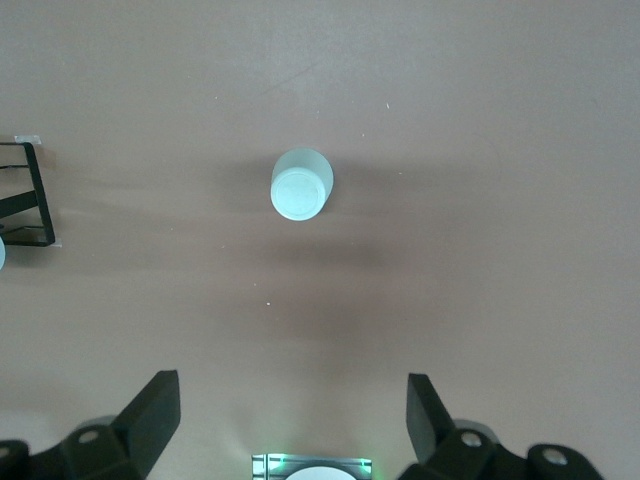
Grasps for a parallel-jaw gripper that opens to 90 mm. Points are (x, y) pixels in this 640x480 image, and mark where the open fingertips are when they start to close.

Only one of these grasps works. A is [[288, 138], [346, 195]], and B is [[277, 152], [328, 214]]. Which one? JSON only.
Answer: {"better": "B", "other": "slips"}

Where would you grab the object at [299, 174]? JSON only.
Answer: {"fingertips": [[266, 173], [335, 194]]}

